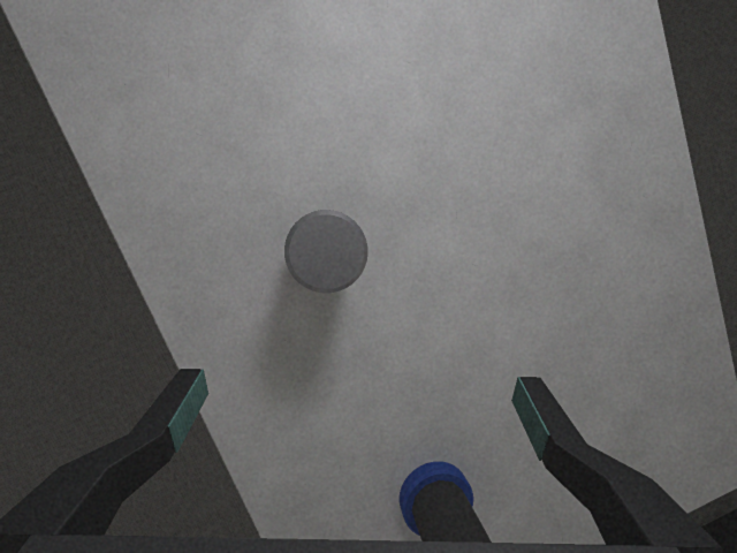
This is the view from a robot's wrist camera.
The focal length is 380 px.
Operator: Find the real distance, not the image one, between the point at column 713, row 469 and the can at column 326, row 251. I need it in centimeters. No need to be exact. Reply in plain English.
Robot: The straight-line distance between the point at column 713, row 469 and the can at column 326, row 251 is 65 centimeters.
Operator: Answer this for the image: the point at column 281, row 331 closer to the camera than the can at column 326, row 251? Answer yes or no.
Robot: no
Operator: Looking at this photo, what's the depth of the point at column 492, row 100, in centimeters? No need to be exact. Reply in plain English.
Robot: From the lens, the point at column 492, row 100 is about 42 centimeters away.
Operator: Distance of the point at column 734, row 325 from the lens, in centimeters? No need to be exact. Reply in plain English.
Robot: In camera coordinates, the point at column 734, row 325 has a depth of 155 centimeters.
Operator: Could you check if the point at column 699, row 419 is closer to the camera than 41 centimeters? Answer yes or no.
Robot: no
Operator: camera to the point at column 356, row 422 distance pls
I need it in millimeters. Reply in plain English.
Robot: The point at column 356, row 422 appears at a camera distance of 443 millimeters.
